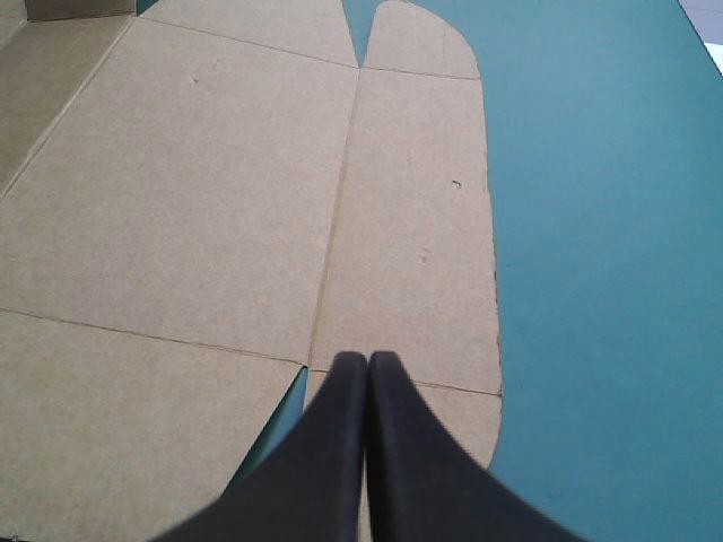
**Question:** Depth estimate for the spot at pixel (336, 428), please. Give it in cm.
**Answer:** 8.6

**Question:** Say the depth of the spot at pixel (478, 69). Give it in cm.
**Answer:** 48.1

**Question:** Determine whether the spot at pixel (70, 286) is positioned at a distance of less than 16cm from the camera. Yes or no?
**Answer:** no

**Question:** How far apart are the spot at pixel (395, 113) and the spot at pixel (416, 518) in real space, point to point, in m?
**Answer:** 0.393

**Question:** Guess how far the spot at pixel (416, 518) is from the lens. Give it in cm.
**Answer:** 6.3

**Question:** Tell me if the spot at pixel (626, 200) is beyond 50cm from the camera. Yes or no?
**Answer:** no

